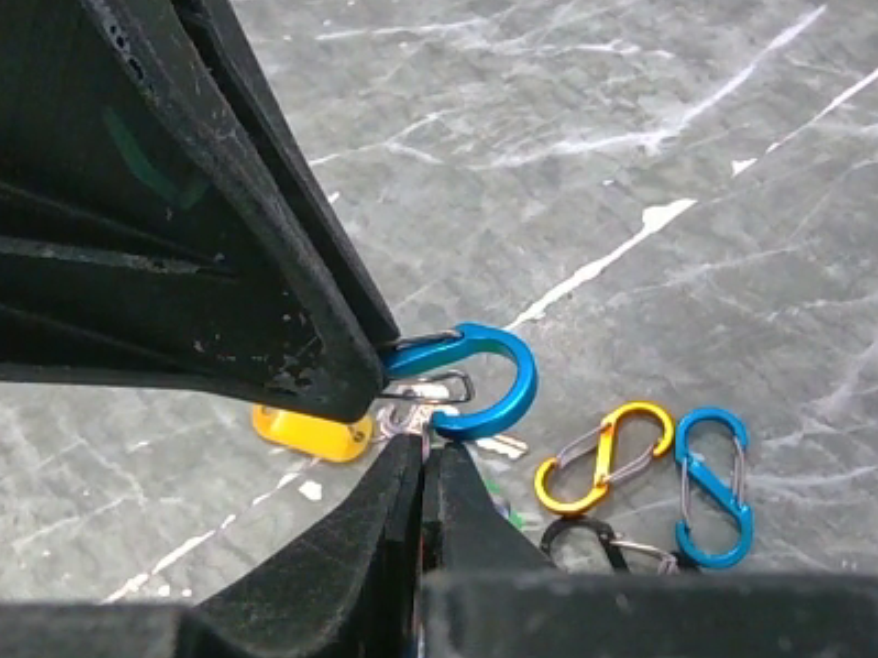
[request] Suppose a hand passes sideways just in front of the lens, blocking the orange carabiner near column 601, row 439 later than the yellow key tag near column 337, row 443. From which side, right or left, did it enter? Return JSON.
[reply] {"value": "left"}
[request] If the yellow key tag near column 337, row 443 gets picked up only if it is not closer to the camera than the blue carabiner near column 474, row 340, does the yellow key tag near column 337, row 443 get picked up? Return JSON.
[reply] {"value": "yes"}
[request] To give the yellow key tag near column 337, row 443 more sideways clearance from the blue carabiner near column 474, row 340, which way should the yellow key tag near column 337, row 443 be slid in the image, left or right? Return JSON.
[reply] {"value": "left"}
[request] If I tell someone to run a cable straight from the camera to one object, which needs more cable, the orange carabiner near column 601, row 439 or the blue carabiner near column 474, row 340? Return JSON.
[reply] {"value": "the orange carabiner"}
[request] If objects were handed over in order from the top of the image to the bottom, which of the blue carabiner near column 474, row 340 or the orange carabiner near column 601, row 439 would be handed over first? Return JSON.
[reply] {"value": "the blue carabiner"}
